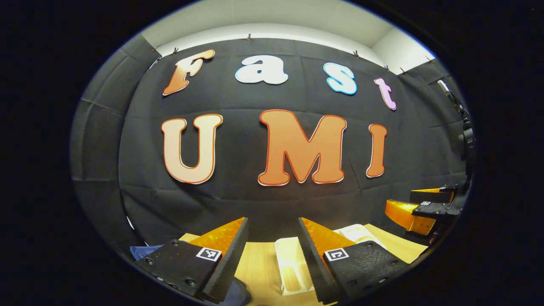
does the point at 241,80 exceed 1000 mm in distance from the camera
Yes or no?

No

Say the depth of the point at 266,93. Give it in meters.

About 0.501 m

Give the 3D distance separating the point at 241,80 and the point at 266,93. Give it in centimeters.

About 13.6 cm

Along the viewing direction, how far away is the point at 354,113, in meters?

About 0.530 m

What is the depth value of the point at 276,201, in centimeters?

About 53.0 cm

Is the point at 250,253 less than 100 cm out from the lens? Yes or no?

Yes

